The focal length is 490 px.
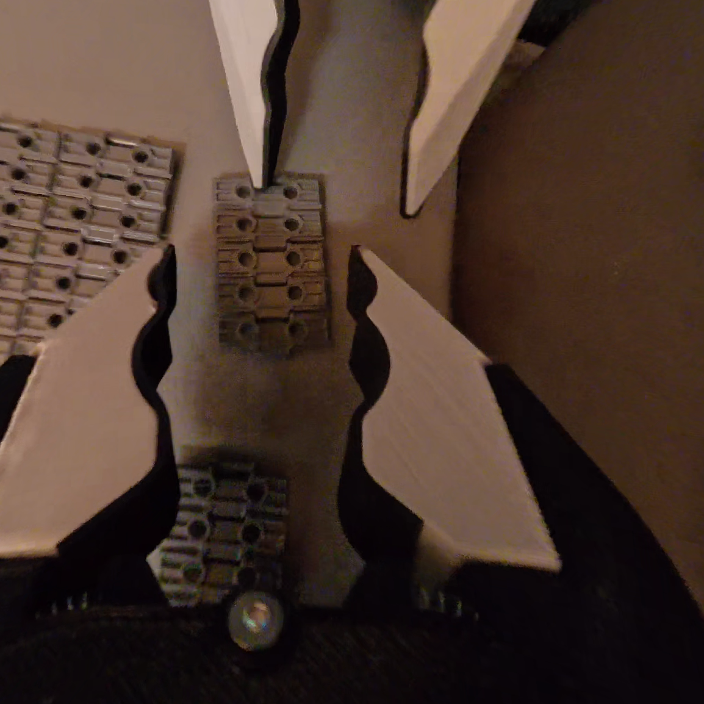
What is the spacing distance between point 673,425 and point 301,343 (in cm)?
10.8

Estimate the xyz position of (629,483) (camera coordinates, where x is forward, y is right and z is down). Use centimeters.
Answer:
(16.4, 7.6, 3.6)

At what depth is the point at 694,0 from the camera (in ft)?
0.553

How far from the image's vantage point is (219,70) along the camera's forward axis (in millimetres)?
171

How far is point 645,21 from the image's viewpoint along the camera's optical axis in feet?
0.581

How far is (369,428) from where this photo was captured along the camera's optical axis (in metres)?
0.083

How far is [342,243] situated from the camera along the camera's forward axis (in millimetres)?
176

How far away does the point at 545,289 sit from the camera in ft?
0.582

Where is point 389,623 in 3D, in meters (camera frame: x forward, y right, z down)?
(0.056, 0.003, 0.028)

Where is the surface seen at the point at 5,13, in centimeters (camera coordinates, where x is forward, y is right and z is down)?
(15.1, -12.9, -12.6)

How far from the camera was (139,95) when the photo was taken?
161mm

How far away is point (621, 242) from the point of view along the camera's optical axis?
170 mm

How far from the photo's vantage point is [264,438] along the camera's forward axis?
0.530 ft

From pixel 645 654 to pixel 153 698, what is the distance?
0.171 feet
